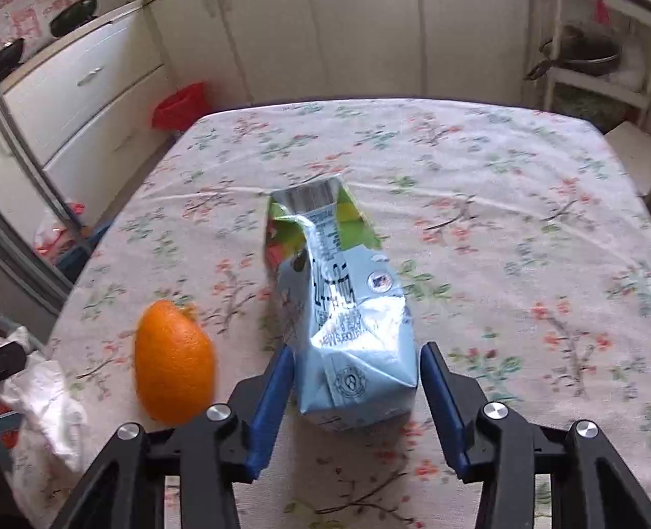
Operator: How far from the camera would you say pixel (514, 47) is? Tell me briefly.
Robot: Looks like 71.7cm.
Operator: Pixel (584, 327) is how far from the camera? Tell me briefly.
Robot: Its depth is about 12.7cm.
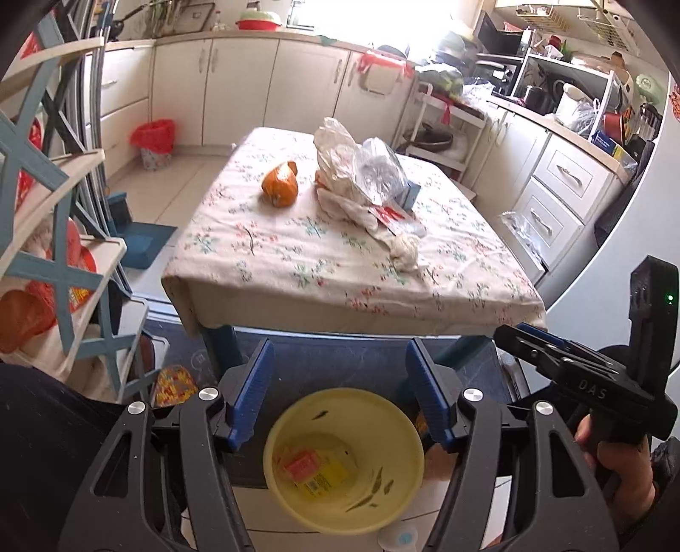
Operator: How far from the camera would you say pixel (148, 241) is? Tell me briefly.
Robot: Looks like 68.7cm.
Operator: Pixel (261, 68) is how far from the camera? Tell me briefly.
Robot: Its depth is about 98.5cm.
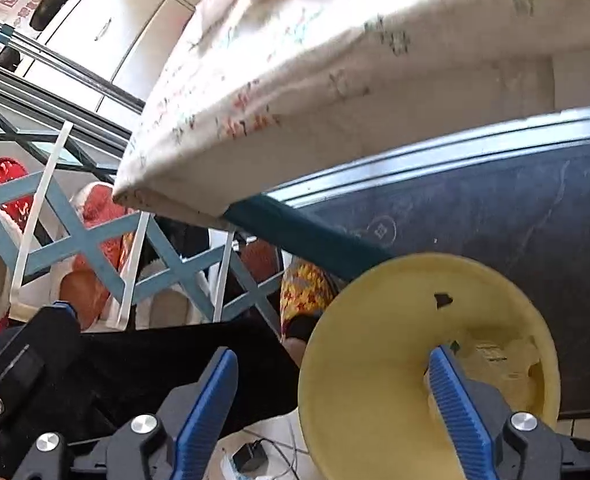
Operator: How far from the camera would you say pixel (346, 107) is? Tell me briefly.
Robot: Looks like 14.6cm.
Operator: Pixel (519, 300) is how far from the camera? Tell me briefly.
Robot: Its depth is about 19.8cm.
